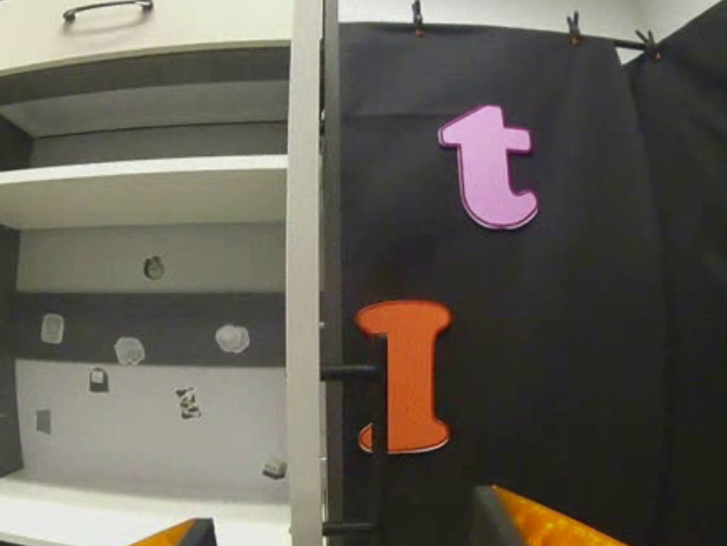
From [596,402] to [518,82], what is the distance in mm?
562

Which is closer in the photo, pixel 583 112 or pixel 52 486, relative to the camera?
pixel 52 486

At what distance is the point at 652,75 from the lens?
78.4cm

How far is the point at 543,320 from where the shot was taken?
0.706m

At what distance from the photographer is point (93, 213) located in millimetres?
515

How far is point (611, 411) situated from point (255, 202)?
0.579m

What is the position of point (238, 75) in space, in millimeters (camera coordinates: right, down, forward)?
(-114, -210, 458)

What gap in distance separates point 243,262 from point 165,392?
0.192 m

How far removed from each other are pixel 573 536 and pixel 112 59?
48.4 centimetres

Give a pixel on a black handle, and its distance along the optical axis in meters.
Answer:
(147, 5), 0.390 meters

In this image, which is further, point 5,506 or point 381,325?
point 381,325

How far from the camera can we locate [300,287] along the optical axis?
18.8 cm

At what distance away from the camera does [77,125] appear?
0.550 m

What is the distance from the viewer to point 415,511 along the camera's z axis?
0.652m

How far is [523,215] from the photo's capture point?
73.1 cm

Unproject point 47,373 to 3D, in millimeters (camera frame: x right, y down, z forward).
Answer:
(-382, 136, 554)

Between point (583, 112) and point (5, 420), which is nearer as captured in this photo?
point (5, 420)

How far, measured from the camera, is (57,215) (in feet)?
1.683
